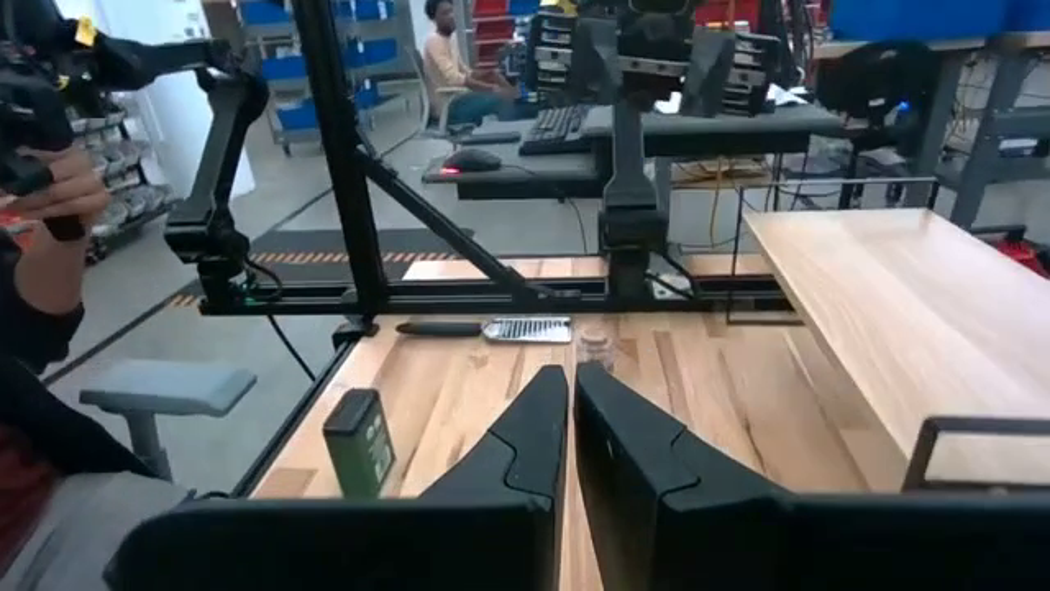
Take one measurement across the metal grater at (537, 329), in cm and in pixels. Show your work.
Real size ≈ 11.4 cm
Opposite edges: (483, 329), (570, 329)
Size in pixels = 570 − 483 = 87 px
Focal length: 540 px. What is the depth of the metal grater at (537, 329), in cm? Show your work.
Depth = focal length × real size / size in pixels = 540 × 11.4 / 87 = 70.8 cm
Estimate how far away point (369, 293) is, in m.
0.762
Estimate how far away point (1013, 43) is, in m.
2.086
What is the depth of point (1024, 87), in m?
2.280
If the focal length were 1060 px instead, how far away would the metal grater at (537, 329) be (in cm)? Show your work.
Depth = focal length × real size / size in pixels = 1060 × 11.4 / 87 = 138.9 cm
